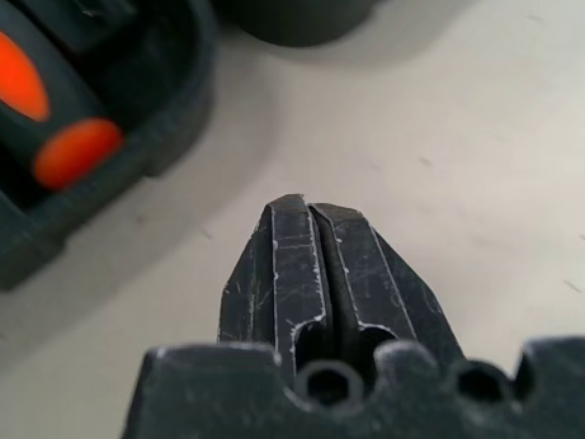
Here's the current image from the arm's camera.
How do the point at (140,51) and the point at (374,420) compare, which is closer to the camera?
point at (374,420)

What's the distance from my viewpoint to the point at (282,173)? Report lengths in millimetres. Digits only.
134

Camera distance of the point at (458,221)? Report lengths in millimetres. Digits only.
133

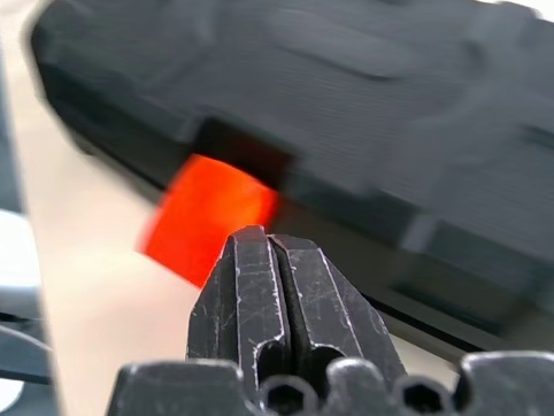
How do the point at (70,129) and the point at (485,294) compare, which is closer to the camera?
point at (485,294)

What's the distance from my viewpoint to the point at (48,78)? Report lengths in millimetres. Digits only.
188

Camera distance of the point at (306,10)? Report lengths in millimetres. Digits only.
192

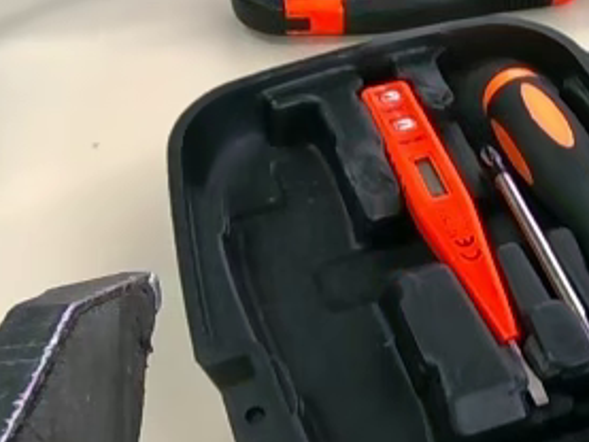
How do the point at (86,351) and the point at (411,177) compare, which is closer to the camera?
point at (86,351)

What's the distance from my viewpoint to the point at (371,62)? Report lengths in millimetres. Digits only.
290

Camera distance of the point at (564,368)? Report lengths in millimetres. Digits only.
207

